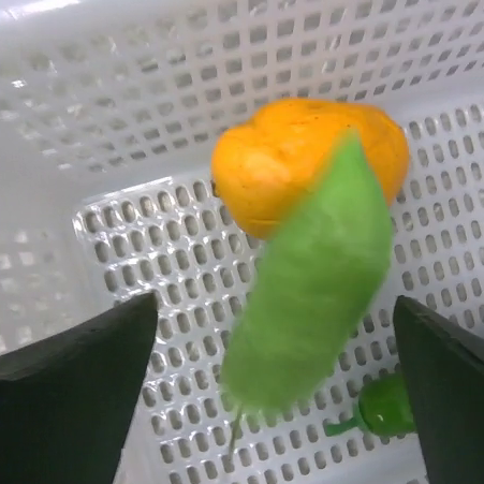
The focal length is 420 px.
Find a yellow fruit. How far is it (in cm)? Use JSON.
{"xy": [266, 161], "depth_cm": 18.1}
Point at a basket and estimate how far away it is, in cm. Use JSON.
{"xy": [85, 110], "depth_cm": 16.7}
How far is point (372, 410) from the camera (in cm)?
21.3
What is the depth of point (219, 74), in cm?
17.5
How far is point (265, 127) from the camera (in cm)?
18.5
